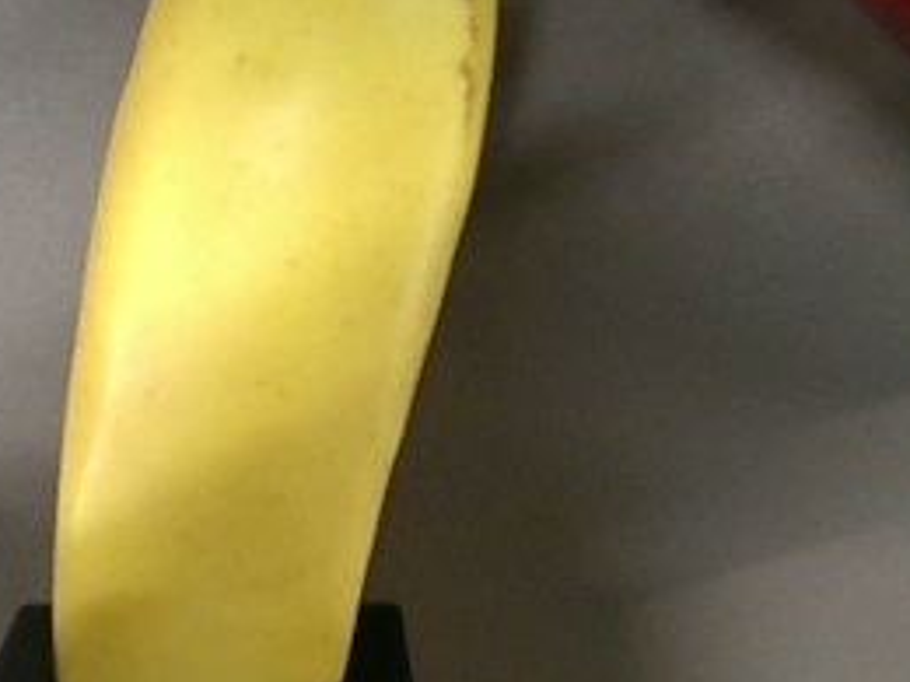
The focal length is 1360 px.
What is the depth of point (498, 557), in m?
0.172
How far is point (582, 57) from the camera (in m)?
0.153
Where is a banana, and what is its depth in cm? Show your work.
Position in the image: (302, 103)
Endpoints: (78, 341), (408, 405)
Apparent span = sqrt((408 - 78)**2 + (405 - 341)**2) = 336 px
Real span ~ 3.1 cm
Depth = focal length * real span / apparent span = 1360 * 3.1 / 336 = 12.5 cm
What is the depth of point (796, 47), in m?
0.152
